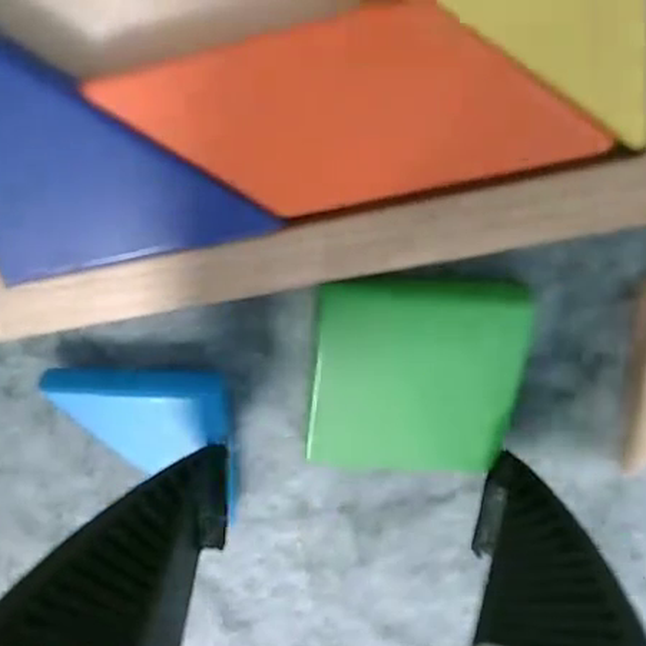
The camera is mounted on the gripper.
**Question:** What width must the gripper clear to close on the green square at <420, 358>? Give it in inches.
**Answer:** Around 1.4 inches.

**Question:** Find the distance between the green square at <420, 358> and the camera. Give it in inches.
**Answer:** Around 4.3 inches.

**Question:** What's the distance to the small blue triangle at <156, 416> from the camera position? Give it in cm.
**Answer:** Around 12.1 centimeters.

